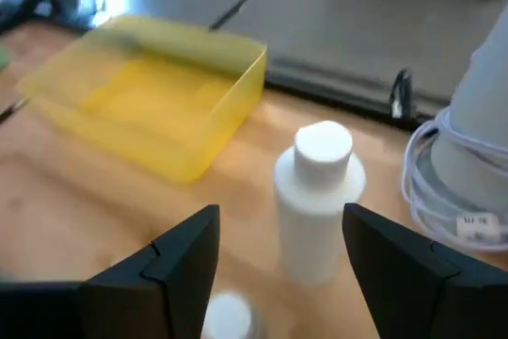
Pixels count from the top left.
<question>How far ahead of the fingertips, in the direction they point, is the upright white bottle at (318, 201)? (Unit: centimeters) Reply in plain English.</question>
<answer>Moving straight along its axis, the tool tip reaches the level of the upright white bottle at (318, 201) after 4.1 centimeters.</answer>
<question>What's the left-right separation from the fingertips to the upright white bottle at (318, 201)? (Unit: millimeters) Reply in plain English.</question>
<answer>Compared with the fingertips, the upright white bottle at (318, 201) sits off to the side by 18 millimeters right.</answer>
